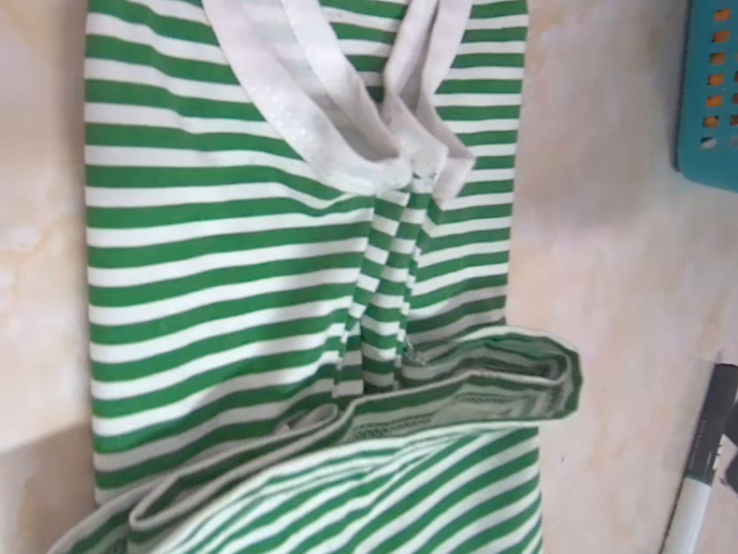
When you look at this picture and think about how far things are from the camera, which would you say is nearer, point (162, 472) or point (575, 116)? Answer in a sentence.
Answer: That would be point (162, 472).
Need depth of point (216, 431) from the camera. Measure in cm. A rough figure will do. Tell me briefly.
Answer: Roughly 17 centimetres.
How much farther from the viewer is point (231, 263) than point (108, 285) in cm? A rough figure will do. Tell me briefly.
Answer: by 2 centimetres
Which of point (18, 138) and point (265, 231) is at the front, depth-wise? Answer in a sentence.
Answer: Point (18, 138) sits closer.
